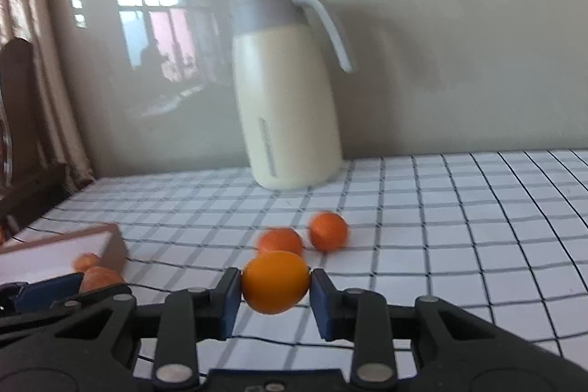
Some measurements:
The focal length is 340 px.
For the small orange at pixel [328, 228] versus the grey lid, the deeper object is the grey lid.
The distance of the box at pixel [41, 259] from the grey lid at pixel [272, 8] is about 17.0in.
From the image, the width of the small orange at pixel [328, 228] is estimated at 1.5in.
